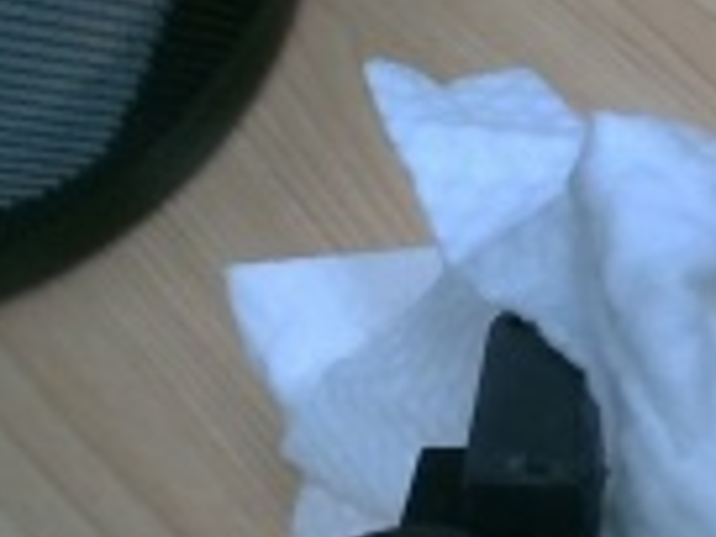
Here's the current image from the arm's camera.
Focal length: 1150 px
<question>How far away from the viewer does the crumpled white paper tissue at (660, 344) sit? Spell it out.</question>
<answer>four inches</answer>
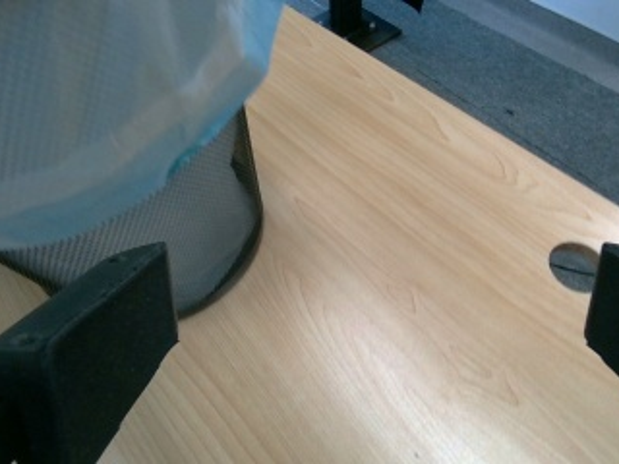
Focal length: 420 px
<question>How far away from the viewer does the basket at (78, 145) sit? Spell it out.</question>
<answer>seven inches</answer>
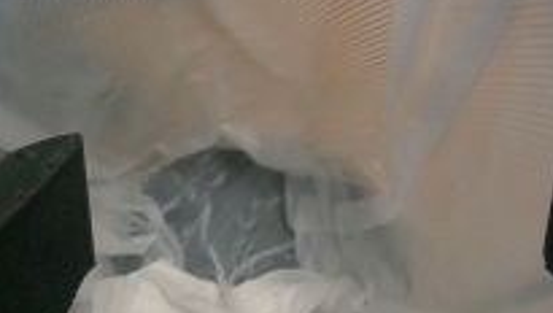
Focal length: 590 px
<question>How far away from the viewer does point (314, 246) sit? Spell it out.</question>
<answer>fourteen inches</answer>
